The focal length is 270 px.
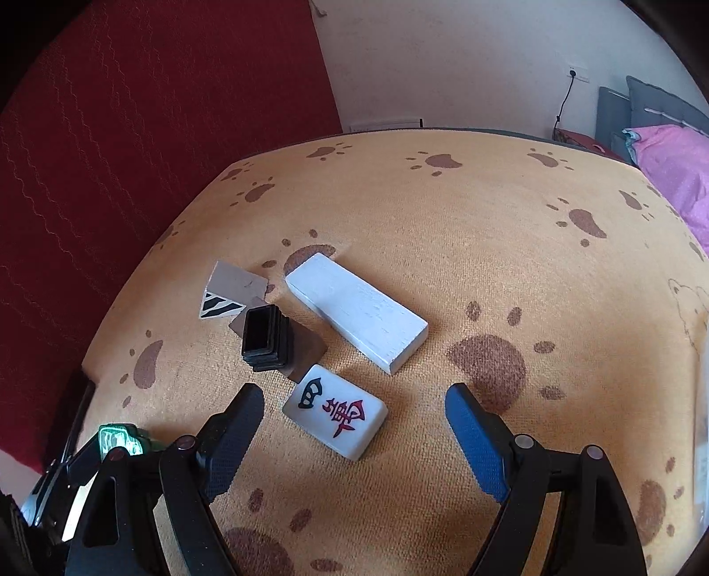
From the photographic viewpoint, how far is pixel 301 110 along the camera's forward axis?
0.768m

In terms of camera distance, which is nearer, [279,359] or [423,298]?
[279,359]

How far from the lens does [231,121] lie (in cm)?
44.2

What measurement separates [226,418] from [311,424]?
37 millimetres

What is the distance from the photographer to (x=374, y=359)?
0.134 m

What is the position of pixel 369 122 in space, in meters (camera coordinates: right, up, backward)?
(0.076, 1.058, -1.249)

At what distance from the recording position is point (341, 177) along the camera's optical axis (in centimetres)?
26.9

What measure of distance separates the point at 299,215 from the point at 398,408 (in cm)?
19.2

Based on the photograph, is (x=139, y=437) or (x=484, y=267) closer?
(x=139, y=437)

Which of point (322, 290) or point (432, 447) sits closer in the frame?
point (432, 447)

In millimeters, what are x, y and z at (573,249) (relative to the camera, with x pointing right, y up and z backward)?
(165, 48, -155)

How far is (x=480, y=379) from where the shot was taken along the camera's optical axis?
0.402 feet

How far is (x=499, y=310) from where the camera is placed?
0.466ft

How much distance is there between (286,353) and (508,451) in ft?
0.334

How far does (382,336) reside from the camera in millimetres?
131

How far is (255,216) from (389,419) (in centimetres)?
23.9

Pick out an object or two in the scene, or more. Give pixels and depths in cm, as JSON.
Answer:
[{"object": "brown wooden block", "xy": [307, 349], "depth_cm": 13.7}, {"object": "mahjong tile", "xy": [334, 410], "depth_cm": 10.9}, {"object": "long white block", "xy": [356, 312], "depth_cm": 14.3}, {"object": "black ribbed cap", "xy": [264, 337], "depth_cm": 11.9}]

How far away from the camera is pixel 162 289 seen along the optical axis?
0.741 feet
